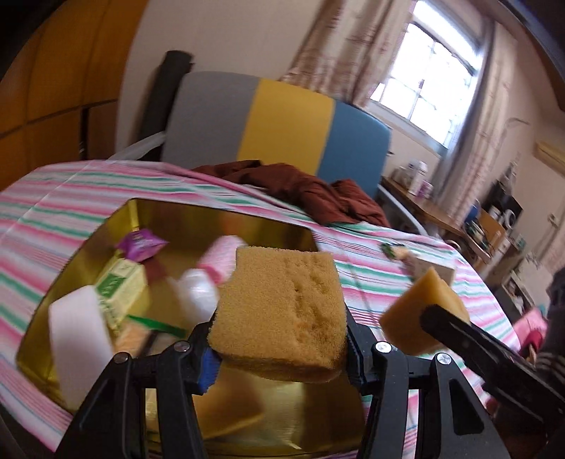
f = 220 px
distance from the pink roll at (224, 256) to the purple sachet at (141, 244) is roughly 10.4 centimeters
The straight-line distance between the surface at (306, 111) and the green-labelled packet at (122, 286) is 100.4 centimeters.
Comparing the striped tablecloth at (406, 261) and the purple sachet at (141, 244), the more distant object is the striped tablecloth.
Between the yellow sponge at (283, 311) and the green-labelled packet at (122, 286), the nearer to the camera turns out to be the yellow sponge.
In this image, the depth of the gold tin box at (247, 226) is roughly 30.0 centimeters.
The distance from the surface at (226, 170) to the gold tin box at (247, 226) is 44.4 centimeters.
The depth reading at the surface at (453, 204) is 127.4 centimeters.
